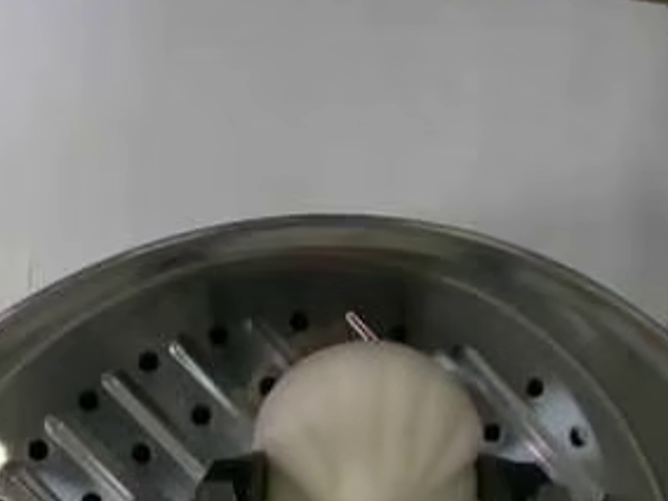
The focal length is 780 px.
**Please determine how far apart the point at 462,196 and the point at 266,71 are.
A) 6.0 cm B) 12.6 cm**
B) 12.6 cm

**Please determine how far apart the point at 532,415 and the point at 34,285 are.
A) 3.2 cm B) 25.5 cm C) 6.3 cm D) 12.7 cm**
B) 25.5 cm

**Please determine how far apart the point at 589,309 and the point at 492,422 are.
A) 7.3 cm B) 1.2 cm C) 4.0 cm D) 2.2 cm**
A) 7.3 cm

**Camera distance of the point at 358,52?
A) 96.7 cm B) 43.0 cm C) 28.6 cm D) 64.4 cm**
B) 43.0 cm

